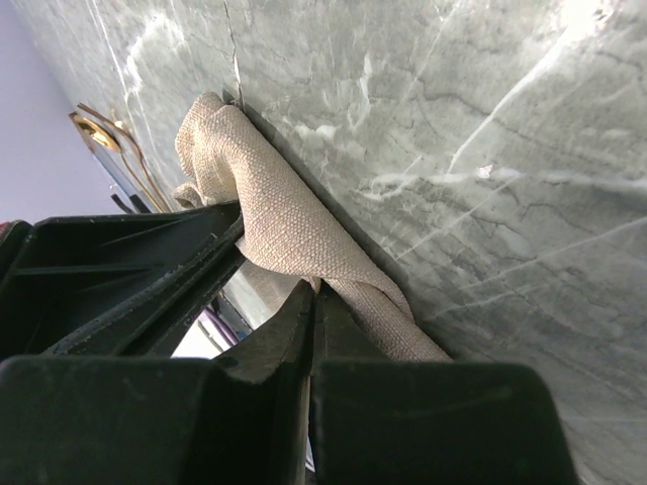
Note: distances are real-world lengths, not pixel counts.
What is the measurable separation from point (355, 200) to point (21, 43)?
24.31 inches

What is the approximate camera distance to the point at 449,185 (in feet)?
0.263

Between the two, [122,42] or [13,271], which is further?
[122,42]

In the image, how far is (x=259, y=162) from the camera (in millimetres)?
123

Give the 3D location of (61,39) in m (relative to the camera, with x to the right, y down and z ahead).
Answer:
(-0.227, -0.169, 0.330)

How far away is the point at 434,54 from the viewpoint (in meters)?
0.066

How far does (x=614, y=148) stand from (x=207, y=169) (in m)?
0.120

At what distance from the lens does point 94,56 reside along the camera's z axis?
267 mm

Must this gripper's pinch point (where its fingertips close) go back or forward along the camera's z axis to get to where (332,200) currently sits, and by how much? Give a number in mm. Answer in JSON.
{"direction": "back", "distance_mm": 28}

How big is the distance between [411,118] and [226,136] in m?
0.070

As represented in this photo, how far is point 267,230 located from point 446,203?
2.26 inches

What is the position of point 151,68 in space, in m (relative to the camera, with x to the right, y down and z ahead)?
(-0.085, -0.081, 0.185)

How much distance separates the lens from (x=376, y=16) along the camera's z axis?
7.0 centimetres

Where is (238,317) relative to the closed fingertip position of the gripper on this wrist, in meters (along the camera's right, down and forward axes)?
(-0.095, 0.065, 0.279)

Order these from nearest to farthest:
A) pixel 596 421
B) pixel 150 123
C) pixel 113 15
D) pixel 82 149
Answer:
pixel 596 421 → pixel 113 15 → pixel 150 123 → pixel 82 149

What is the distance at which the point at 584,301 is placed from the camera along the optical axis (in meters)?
0.070

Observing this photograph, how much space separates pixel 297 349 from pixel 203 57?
10.6 cm

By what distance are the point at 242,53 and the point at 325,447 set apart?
0.366 ft

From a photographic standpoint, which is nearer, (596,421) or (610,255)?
(610,255)

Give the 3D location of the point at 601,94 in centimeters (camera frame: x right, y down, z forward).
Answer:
(3.5, -1.9, 5.0)

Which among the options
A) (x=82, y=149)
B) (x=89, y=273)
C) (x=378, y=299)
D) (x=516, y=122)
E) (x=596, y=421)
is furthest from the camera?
(x=82, y=149)

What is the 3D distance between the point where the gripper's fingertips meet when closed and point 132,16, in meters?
0.138

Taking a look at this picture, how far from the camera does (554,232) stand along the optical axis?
0.220 ft

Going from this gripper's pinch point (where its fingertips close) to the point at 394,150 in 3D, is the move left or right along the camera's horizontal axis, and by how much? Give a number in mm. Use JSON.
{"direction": "right", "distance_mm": 19}

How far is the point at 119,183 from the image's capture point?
0.615 m

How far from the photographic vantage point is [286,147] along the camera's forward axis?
0.410ft
